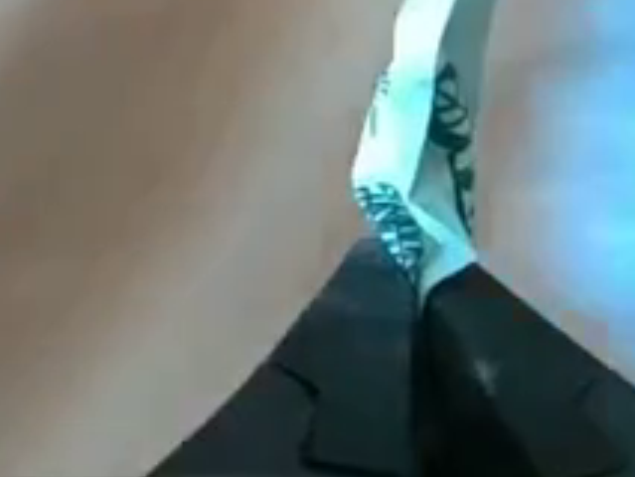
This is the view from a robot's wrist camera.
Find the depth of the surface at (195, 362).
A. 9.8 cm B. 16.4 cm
B
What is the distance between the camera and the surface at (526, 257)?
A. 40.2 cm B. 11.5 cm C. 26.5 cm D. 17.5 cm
D
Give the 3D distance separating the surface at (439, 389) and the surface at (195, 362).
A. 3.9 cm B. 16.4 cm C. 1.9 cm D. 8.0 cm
D
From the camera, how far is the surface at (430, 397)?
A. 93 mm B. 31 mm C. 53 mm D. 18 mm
A
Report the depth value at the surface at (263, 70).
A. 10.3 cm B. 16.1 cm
B
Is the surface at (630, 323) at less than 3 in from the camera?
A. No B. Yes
A
